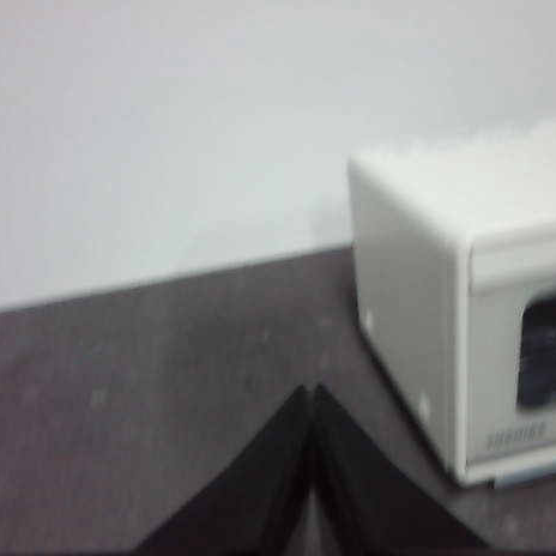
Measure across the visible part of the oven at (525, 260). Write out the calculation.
Actual span ≈ 25.1 cm
Edge pixels: (516, 134), (542, 472)
Span in pixels = sqrt((542 - 516)^2 + (472 - 134)^2) = 339 px
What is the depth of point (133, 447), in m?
0.46
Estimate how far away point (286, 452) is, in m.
0.09
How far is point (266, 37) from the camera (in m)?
0.65
